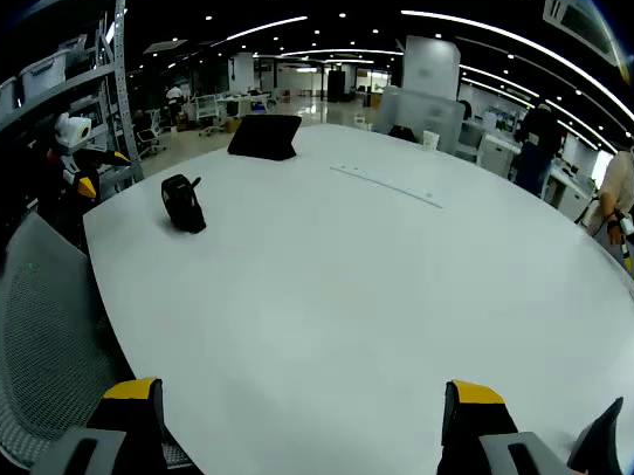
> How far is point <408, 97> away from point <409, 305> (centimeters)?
120.5
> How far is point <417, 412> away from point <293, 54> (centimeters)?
668.0
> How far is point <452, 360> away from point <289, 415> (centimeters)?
17.3
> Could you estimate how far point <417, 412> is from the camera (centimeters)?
17.0
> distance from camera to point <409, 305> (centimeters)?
26.9
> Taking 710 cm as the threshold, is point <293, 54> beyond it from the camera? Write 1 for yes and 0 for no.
0
